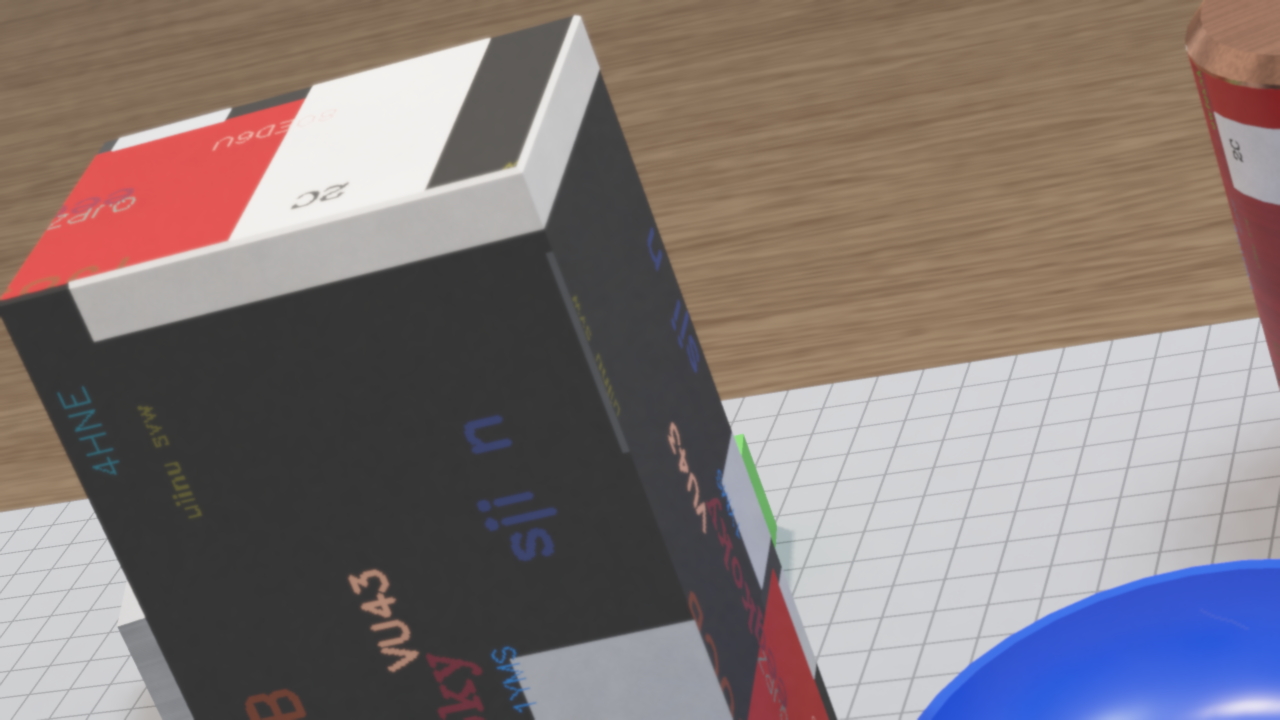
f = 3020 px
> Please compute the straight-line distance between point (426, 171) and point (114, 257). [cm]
My estimate is 5.7 centimeters.
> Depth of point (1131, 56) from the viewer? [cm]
I'd say 299.3 centimeters.
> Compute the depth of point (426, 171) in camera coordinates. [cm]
49.5 centimeters from the camera.
